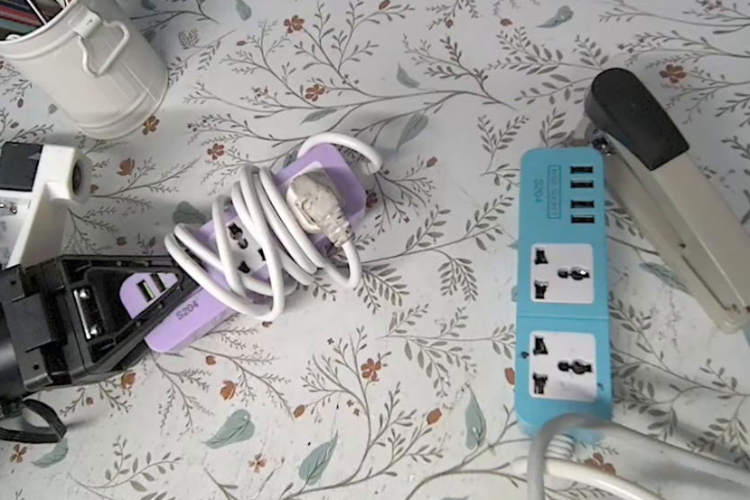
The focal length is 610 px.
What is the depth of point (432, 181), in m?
0.424
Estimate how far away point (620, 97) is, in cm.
34.7
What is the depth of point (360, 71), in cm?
48.1
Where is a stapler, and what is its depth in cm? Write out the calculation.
Location: (659, 183)
Edge pixels: (637, 224), (706, 177)
Span in the image = √((706 − 637)² + (224 − 177)²) = 83 px
Physical span ≈ 4.9 cm
Depth = focal length × physical span / span in the image = 610 × 4.9 / 83 = 36.0 cm
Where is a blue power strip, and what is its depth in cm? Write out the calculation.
Location: (562, 205)
Edge pixels: (517, 291), (608, 291)
Span in the image = 608 − 517 = 91 px
Physical span ≈ 4.9 cm
Depth = focal length × physical span / span in the image = 610 × 4.9 / 91 = 32.8 cm
